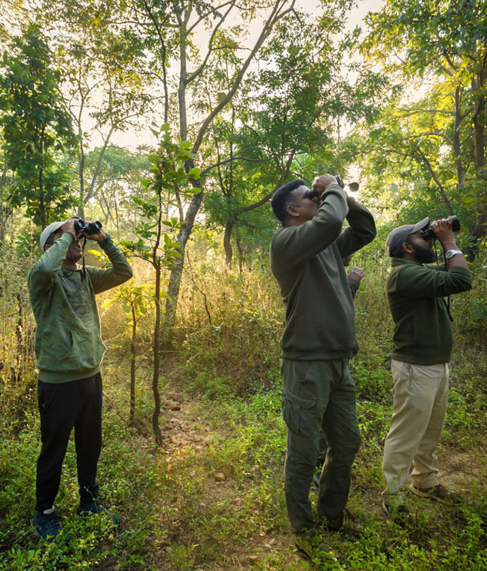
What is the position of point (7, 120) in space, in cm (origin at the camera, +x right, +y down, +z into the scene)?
(-272, -190, 369)

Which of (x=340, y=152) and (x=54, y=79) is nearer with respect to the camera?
(x=54, y=79)

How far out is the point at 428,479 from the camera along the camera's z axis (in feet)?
7.63

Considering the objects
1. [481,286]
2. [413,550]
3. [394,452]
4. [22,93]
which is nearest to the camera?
[413,550]

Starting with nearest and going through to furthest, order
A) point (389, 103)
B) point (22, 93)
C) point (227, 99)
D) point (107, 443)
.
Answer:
1. point (107, 443)
2. point (22, 93)
3. point (227, 99)
4. point (389, 103)

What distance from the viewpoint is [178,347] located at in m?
5.14

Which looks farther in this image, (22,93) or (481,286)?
(481,286)

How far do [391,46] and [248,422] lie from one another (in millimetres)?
7373

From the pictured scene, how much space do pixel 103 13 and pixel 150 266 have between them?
14.6 ft

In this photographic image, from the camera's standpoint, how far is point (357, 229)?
7.13 ft

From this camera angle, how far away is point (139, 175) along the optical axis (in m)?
16.5

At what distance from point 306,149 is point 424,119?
14.3ft

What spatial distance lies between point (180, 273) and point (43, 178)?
2.66m

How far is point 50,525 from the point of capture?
190cm

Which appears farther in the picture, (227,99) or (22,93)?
(227,99)

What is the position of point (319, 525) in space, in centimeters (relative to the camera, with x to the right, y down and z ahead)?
(47, 148, 199)

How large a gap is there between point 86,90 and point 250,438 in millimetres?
7233

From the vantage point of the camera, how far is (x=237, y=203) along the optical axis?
25.9ft

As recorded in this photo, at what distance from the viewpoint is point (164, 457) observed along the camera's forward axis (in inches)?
105

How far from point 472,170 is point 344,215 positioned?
6.21 metres

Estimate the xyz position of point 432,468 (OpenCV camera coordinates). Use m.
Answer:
(1.36, 1.32, 2.31)

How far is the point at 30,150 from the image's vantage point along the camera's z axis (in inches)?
150

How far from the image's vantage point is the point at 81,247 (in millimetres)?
2412
